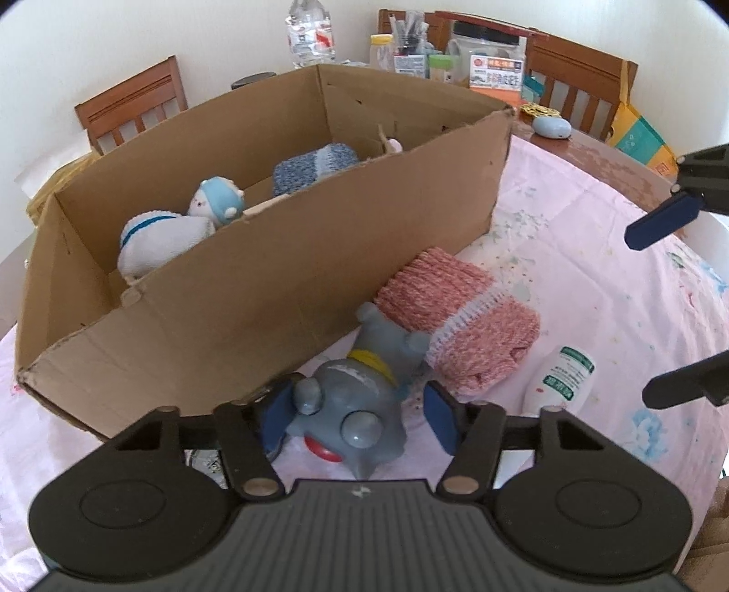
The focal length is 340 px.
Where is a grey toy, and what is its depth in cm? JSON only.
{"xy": [347, 418], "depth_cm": 12.7}
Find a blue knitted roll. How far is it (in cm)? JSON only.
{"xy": [302, 171], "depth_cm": 26.9}
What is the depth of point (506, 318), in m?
0.161
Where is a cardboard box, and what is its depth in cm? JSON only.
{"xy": [241, 309], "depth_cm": 12.8}
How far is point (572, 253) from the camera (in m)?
0.230
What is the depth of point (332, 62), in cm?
40.5
